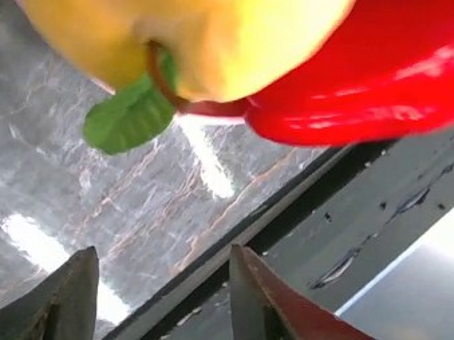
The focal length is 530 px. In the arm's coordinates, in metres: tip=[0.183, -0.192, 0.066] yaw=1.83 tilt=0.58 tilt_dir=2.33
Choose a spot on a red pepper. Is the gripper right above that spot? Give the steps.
Red pepper: pixel (450, 14)
Spot straight below the gripper: (79, 158)
Error right in the image ≈ 0.075 m
Error up in the image ≈ 0.063 m
Image right, in the arm's axes = (cos(yaw), sin(yaw)) = (cos(1.83), sin(1.83)) = (-0.256, 0.967)
Image up, in the arm's axes = (-sin(yaw), cos(yaw)) = (-0.967, -0.256)
Move = error right · image right + error up · image up = 0.075 · (-0.256, 0.967) + 0.063 · (-0.967, -0.256) = (-0.080, 0.056) m
Target = tip + move = (0.183, -0.192) + (-0.080, 0.056) = (0.103, -0.136) m
Length of the move = √((-0.080)² + 0.056²) = 0.098 m
Lined up (within 0.02 m)? 0.098 ≥ 0.02, so no
